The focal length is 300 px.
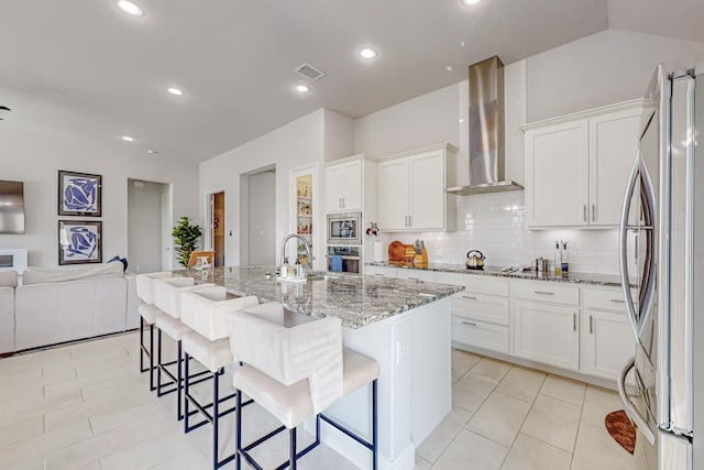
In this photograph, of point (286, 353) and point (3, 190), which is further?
point (3, 190)

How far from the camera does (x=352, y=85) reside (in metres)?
3.69

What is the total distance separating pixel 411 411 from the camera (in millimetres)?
1757

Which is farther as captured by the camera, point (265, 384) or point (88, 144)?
point (88, 144)

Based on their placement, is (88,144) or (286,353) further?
(88,144)

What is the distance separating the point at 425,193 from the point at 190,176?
6.22 metres

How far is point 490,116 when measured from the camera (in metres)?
3.29

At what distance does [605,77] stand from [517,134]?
818 millimetres

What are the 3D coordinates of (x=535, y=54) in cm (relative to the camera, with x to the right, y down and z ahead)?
(189, -186, 314)

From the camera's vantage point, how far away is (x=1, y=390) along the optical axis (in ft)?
8.23

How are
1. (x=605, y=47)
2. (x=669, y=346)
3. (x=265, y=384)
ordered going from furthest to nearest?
1. (x=605, y=47)
2. (x=265, y=384)
3. (x=669, y=346)

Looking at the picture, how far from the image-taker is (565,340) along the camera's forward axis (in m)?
2.58

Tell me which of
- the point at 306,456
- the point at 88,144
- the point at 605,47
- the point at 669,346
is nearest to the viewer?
the point at 669,346

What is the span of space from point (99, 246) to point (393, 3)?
687 centimetres

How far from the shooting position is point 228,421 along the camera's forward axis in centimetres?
209

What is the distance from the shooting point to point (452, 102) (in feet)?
12.3

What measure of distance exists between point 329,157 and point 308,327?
3570 millimetres

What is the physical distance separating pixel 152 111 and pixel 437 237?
4.44 m

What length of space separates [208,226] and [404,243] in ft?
17.0

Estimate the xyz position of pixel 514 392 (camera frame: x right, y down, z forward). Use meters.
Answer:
(1.31, 1.27, 2.45)

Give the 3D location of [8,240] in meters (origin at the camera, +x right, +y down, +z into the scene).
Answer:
(-5.95, 0.10, 5.27)

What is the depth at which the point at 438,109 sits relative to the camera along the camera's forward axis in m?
3.88

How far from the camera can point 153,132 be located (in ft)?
17.5
